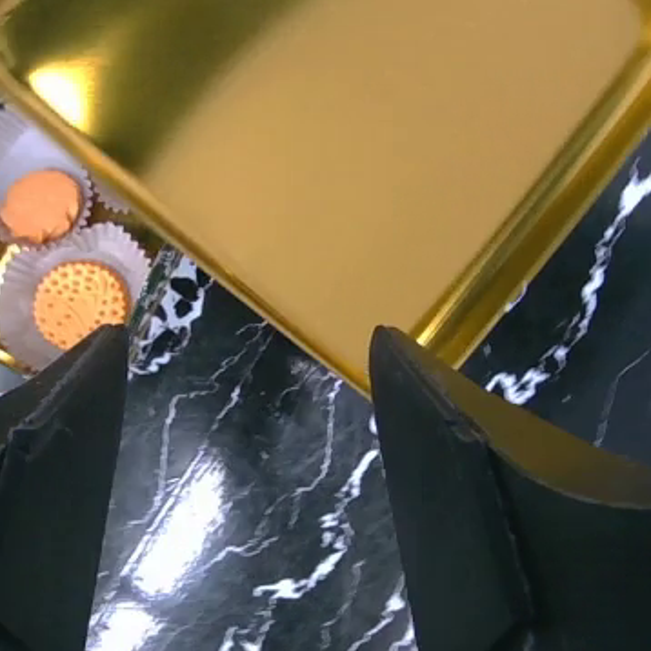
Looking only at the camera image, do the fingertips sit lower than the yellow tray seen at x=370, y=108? yes
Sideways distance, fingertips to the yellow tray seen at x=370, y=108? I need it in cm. right by 3.8 cm
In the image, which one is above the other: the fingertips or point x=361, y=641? the fingertips
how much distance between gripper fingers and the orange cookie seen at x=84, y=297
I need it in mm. ~225 mm
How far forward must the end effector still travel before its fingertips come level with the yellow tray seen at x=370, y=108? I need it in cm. ~9.4 cm
